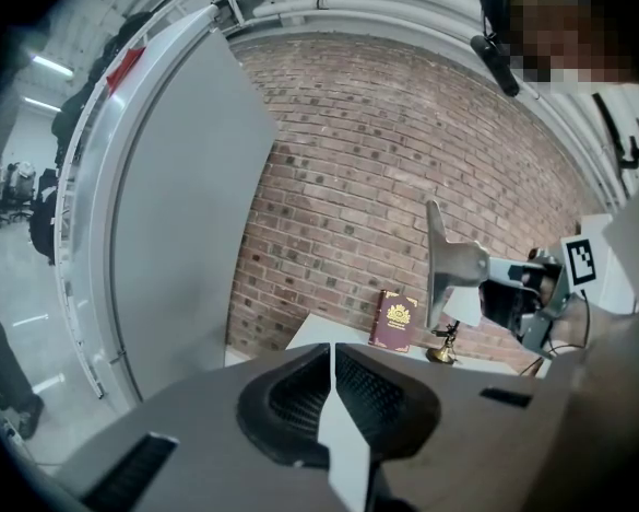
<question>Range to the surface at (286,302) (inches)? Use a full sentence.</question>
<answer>The surface at (286,302) sits 29.2 inches from the camera.</answer>
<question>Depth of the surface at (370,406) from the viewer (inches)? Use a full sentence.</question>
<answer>From where the picture was taken, the surface at (370,406) is about 2.5 inches away.</answer>
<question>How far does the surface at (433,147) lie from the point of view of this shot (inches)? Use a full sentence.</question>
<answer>From the lens, the surface at (433,147) is about 22.8 inches away.</answer>
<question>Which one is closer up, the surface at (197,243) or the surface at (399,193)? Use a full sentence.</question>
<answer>Measured from the camera, the closer of the surface at (197,243) and the surface at (399,193) is the surface at (197,243).</answer>
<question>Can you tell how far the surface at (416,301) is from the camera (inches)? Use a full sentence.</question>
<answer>The camera depth at the surface at (416,301) is 23.7 inches.</answer>
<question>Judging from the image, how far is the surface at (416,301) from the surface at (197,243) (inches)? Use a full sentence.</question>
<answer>As the crow flies, the surface at (416,301) to the surface at (197,243) is 32.6 inches.</answer>
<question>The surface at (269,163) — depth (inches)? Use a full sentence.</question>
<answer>The range from the camera to the surface at (269,163) is 28.1 inches.</answer>
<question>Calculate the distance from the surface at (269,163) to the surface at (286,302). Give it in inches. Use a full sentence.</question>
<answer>The estimated distance from the surface at (286,302) to the surface at (269,163) is 26.0 inches.</answer>
